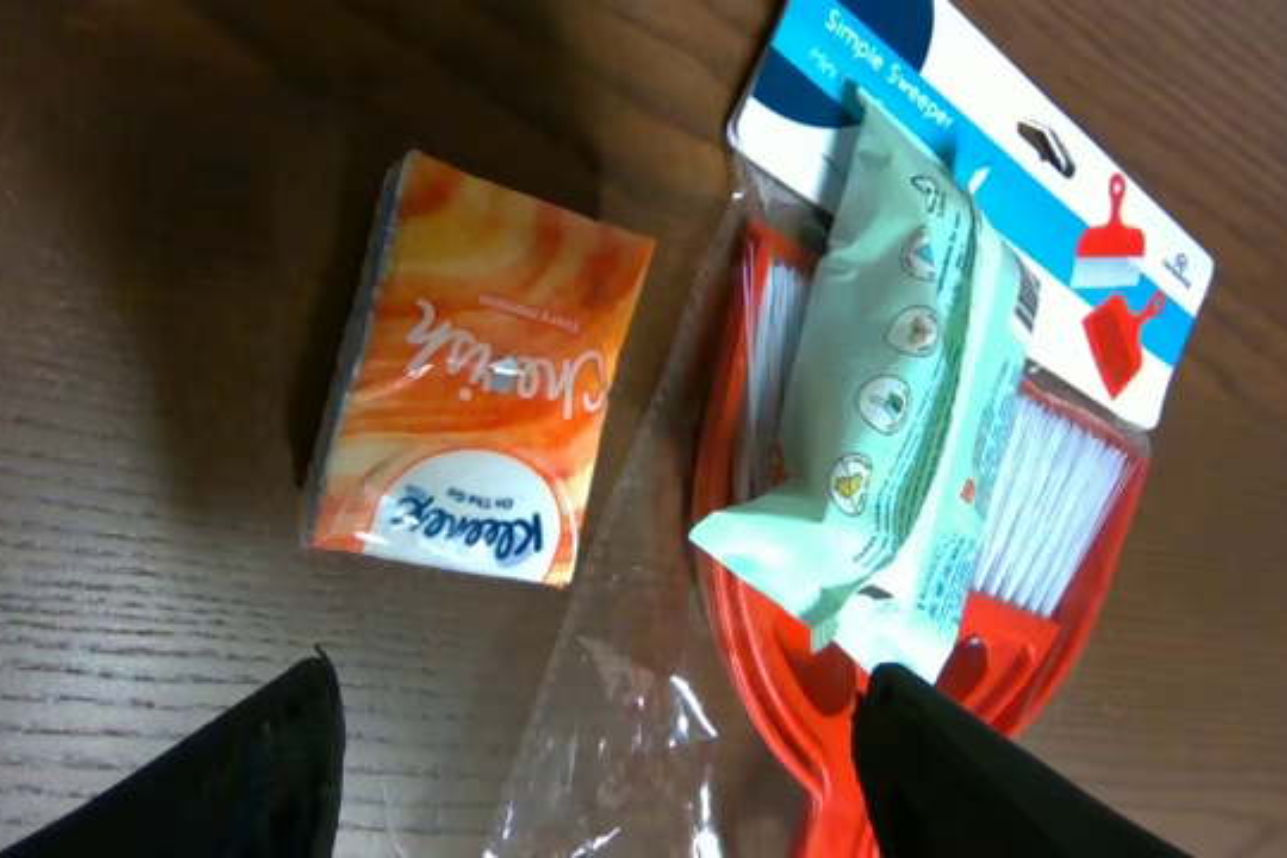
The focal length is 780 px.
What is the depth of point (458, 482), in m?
0.145
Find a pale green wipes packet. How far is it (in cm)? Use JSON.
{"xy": [856, 544], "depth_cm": 16.3}
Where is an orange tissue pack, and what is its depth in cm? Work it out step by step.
Position in the image: (501, 282)
Edges: (430, 564), (522, 197)
Size in the image = sqrt((522 - 430)**2 + (564 - 197)**2) = 378 px
True size ~ 7.1 cm
Depth = focal length * true size / size in the image = 780 * 7.1 / 378 = 14.7 cm
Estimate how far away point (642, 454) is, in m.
0.194
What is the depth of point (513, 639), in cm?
18.9
